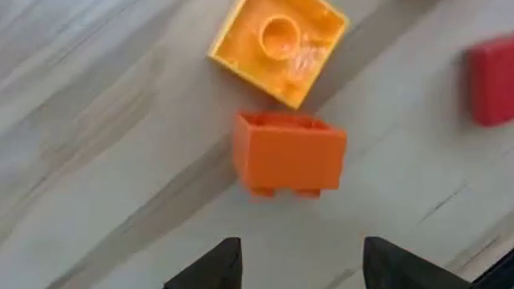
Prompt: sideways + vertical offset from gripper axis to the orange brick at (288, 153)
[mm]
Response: 3 mm left and 25 mm up.

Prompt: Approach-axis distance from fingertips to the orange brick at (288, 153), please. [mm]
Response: Approximately 18 mm.

